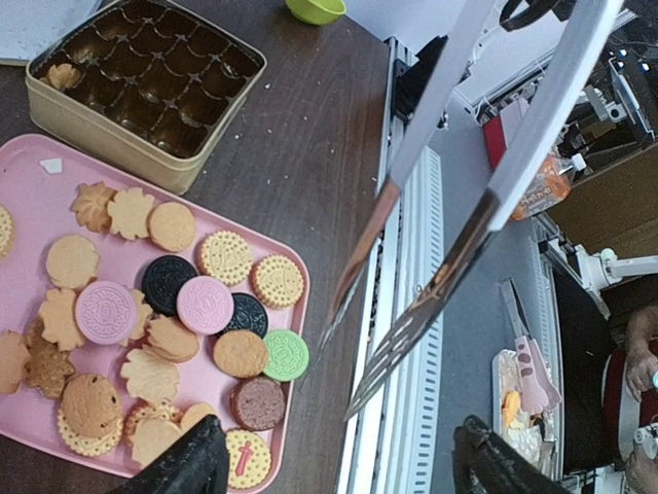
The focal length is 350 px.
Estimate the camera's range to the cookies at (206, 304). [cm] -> ~24.5 cm
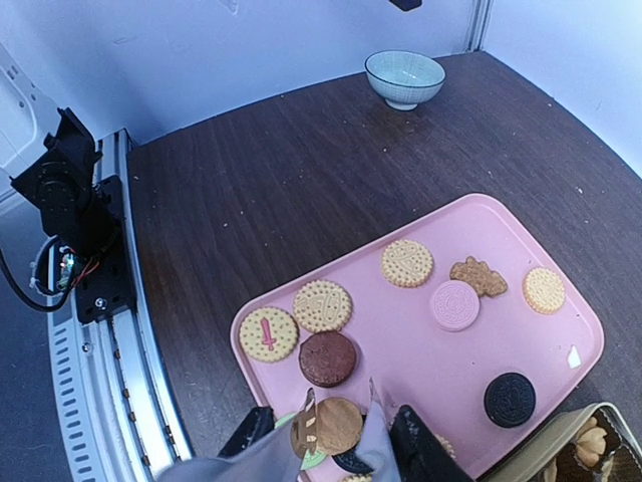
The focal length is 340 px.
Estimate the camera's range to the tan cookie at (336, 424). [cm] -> ~21.8 cm
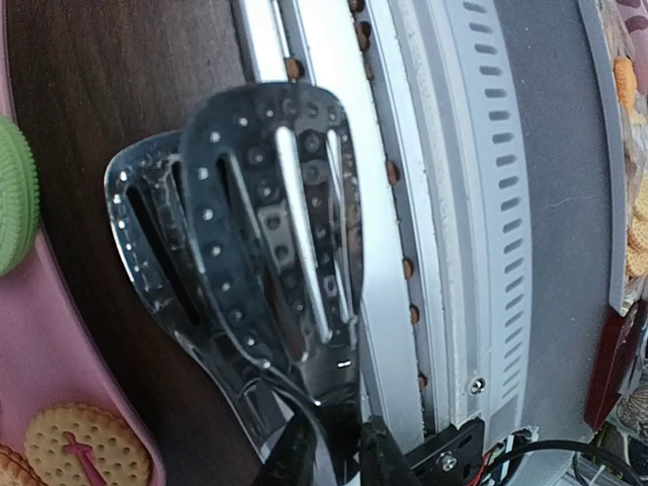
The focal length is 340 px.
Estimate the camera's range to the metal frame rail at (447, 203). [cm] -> ~13.4 cm
